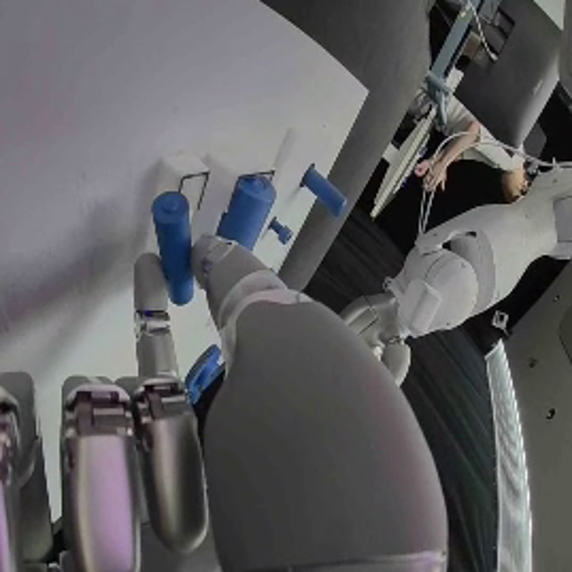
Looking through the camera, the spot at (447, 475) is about 121.7 centimetres away.
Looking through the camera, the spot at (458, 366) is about 197.5 centimetres away.
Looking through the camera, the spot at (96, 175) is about 9.0 centimetres away.
